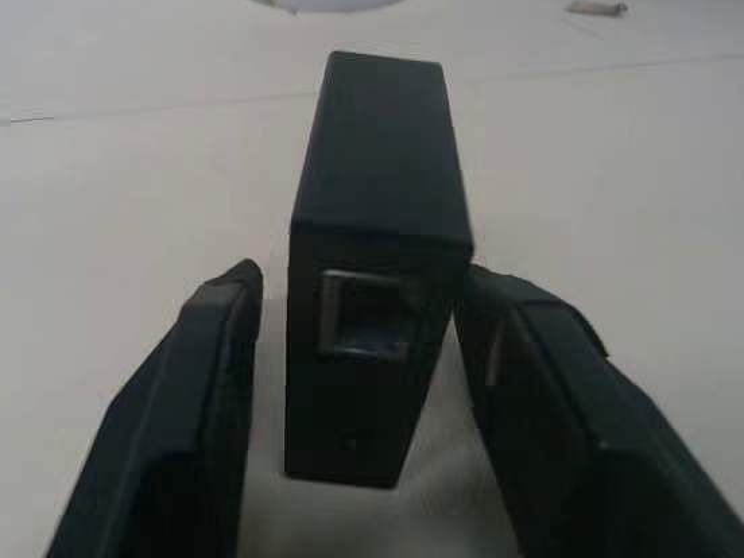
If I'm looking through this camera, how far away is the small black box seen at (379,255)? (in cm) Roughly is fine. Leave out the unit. 7
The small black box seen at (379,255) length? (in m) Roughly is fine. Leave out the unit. 0.09
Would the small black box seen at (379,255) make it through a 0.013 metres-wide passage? No
